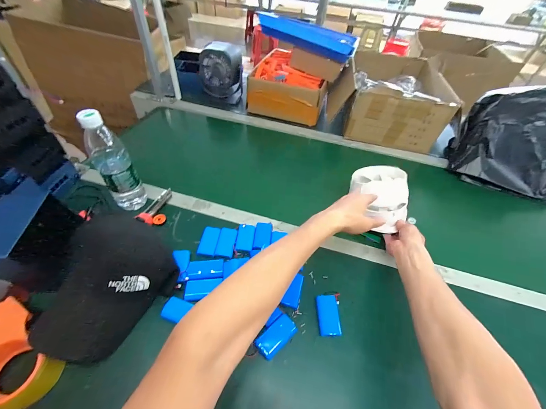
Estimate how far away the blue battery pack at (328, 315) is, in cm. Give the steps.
Opposite edges: (325, 295), (331, 336)
Physical span ≈ 7.6 cm
Apparent span = √((331 − 325)² + (336 − 295)²) = 41 px
Focal length ≈ 240 px
Distance = focal length × physical span ÷ apparent span = 240 × 7.6 ÷ 41 = 44.5 cm
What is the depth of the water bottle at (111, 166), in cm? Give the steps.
Opposite edges: (81, 110), (140, 208)
Physical span ≈ 23.9 cm
Apparent span = √((140 − 81)² + (208 − 110)²) = 114 px
Distance = focal length × physical span ÷ apparent span = 240 × 23.9 ÷ 114 = 50.3 cm
